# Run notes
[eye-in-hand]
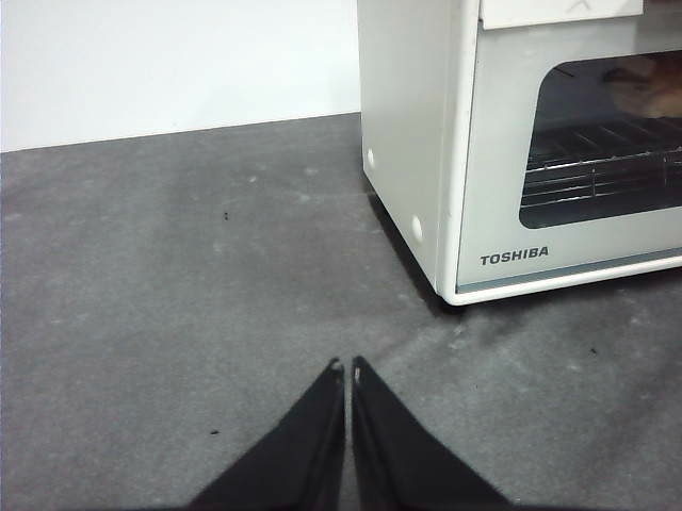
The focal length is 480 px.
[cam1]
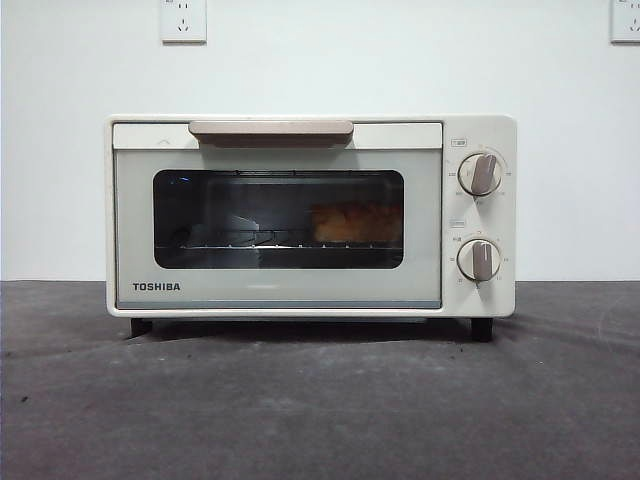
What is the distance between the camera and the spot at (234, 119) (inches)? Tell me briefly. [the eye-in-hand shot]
Close to 26.7 inches.
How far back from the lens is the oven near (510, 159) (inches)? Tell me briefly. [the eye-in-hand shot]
It's 9.6 inches away.
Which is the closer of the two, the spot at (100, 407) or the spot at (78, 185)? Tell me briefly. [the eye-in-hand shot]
It's the spot at (100, 407).
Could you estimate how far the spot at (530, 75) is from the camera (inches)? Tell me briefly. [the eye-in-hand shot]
Roughly 8.7 inches from the viewpoint.
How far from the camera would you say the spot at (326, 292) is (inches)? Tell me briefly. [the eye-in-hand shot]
Its depth is about 13.7 inches.
